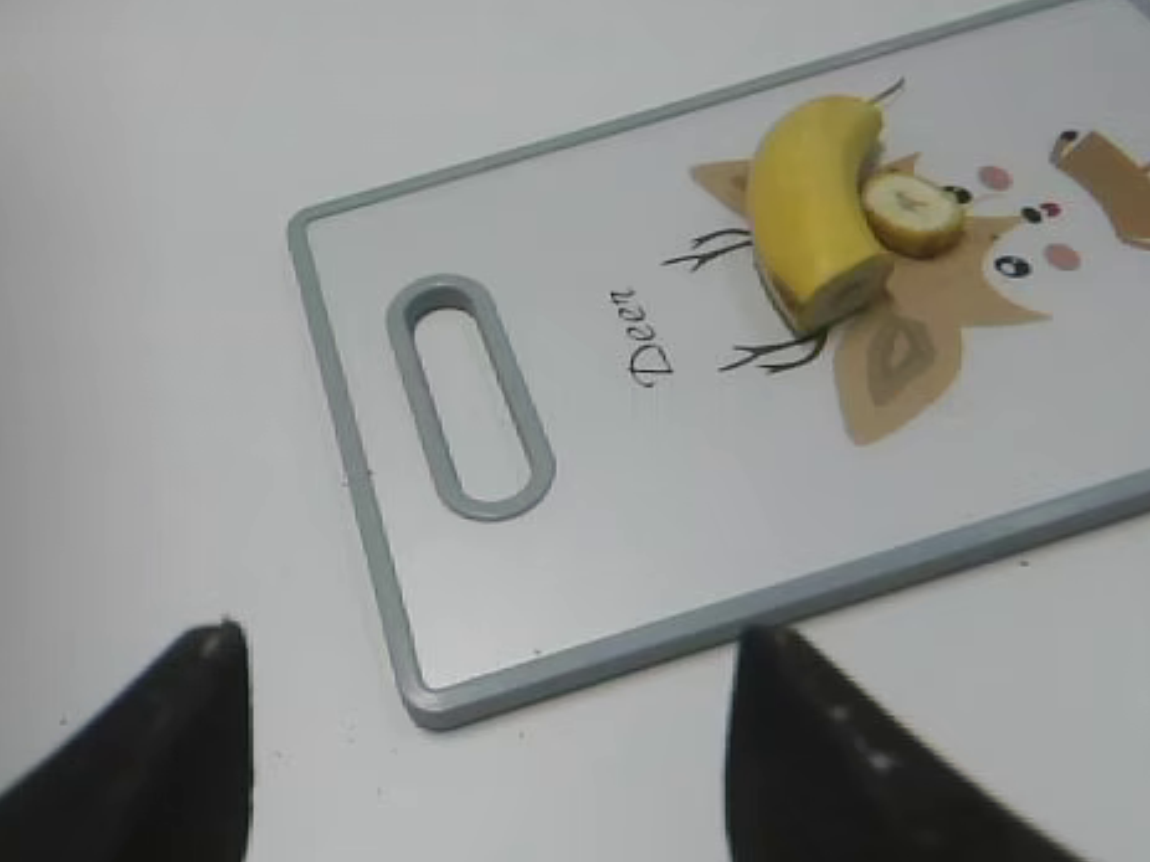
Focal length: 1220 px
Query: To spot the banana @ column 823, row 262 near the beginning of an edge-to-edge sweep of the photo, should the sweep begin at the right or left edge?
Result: right
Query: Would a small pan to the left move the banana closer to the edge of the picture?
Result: yes
